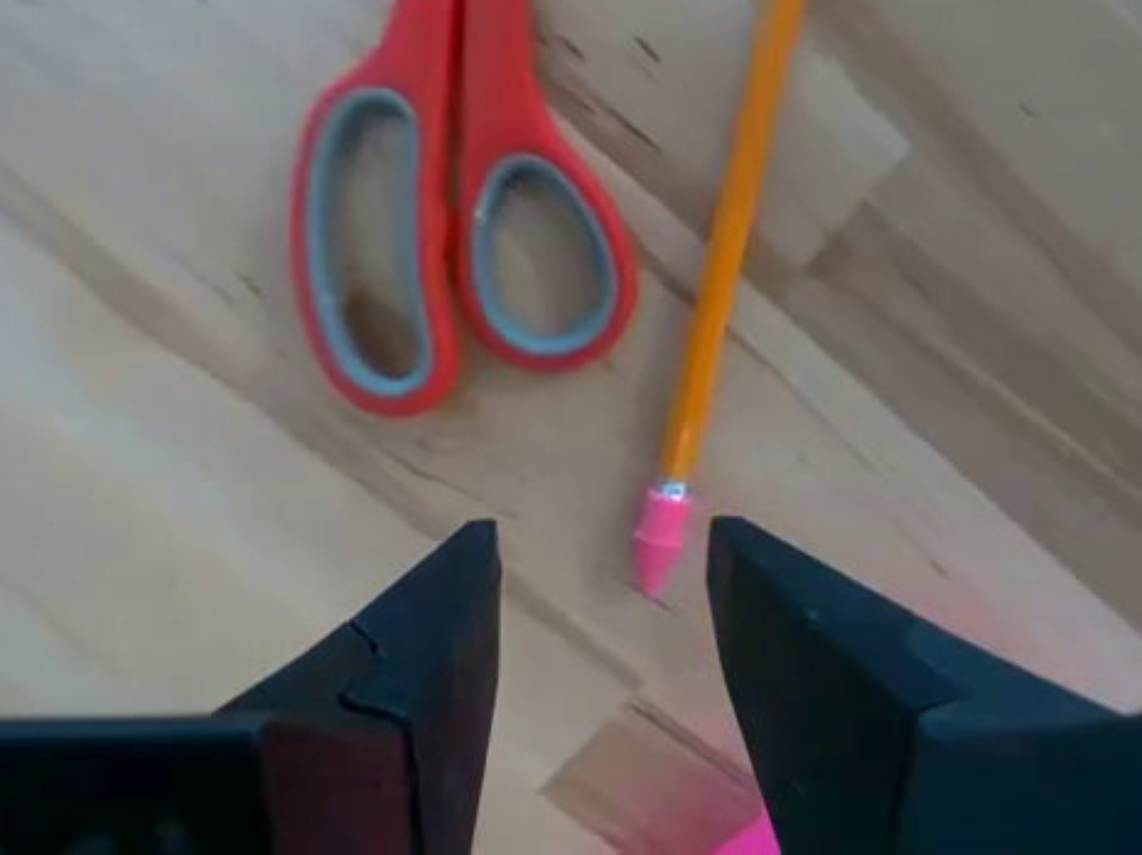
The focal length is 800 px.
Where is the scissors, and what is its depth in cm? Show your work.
Location: (445, 77)
Edge pixels: (293, 234), (566, 144)
Size in pixels = sqrt((566 - 293)^2 + (234 - 144)^2) = 287 px
Actual size: about 6.1 cm
Distance from the camera = focal length * actual size / size in pixels = 800 * 6.1 / 287 = 17.0 cm
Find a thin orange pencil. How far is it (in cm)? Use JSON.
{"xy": [659, 536], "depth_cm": 18.5}
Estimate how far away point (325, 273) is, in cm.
17.1
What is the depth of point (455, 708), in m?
0.069
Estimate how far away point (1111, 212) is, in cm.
16.8
